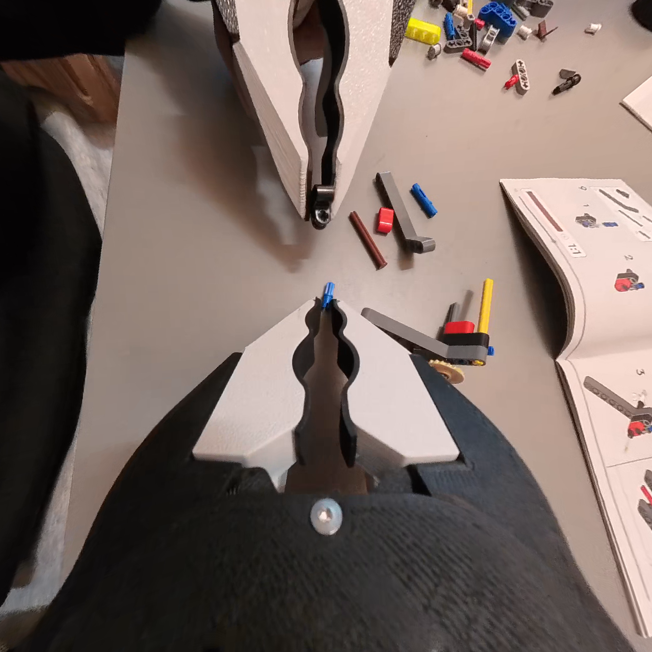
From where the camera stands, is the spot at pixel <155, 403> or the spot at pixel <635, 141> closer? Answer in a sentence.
Between the spot at pixel <155, 403> and the spot at pixel <635, 141>, the lens is nearest to the spot at pixel <155, 403>.
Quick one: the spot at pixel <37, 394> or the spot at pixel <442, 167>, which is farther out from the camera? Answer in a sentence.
Comparing how far the spot at pixel <442, 167> and the spot at pixel <37, 394> are from the camera, the farther is the spot at pixel <442, 167>.
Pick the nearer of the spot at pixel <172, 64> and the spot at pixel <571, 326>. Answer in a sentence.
Between the spot at pixel <172, 64> and the spot at pixel <571, 326>, the lens is nearest to the spot at pixel <571, 326>.
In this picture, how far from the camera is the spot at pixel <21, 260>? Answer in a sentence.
From where the picture was taken, the spot at pixel <21, 260> is about 0.15 m away.
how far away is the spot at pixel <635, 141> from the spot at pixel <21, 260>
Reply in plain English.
Straight-line distance, the spot at pixel <21, 260> to the spot at pixel <635, 141>: 0.44 m.
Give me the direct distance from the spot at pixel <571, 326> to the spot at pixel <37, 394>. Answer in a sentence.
Between the spot at pixel <571, 326> and the spot at pixel <37, 394>, the distance is 0.29 m.
